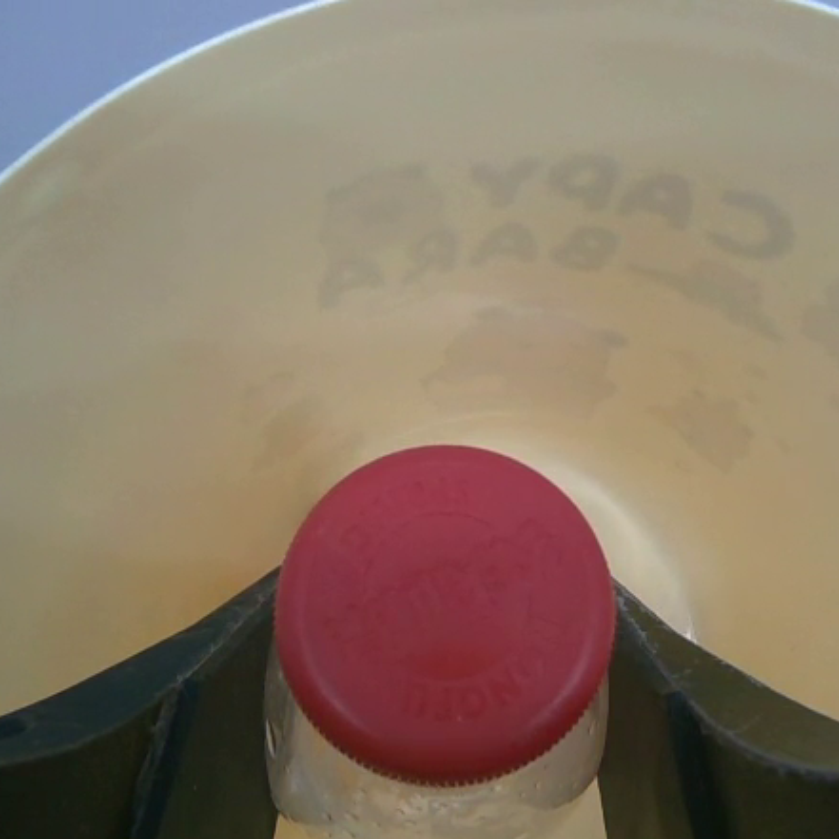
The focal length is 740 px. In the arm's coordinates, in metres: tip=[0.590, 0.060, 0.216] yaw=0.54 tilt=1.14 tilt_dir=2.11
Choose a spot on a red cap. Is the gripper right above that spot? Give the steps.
Red cap: at (446, 613)
Going straight down, the gripper lands at: (444, 585)
Gap right in the picture ≈ 0.002 m
Gap up in the picture ≈ -0.010 m
Picture right, in the arm's axes = (cos(yaw), sin(yaw)) = (cos(0.54), sin(0.54)) = (0.858, 0.514)
Picture up, in the arm's axes = (-sin(yaw), cos(yaw)) = (-0.514, 0.858)
Move = gap right × picture right + gap up × picture up = 0.002 × (0.858, 0.514) + (-0.010) × (-0.514, 0.858) = (0.007, -0.008) m
Goal = tip + move = (0.590, 0.060) + (0.007, -0.008) = (0.597, 0.052) m
Length of the move = √(0.007² + (-0.008)²) = 0.011 m
Lined up (within 0.02 m)? 0.011 < 0.02, so yes
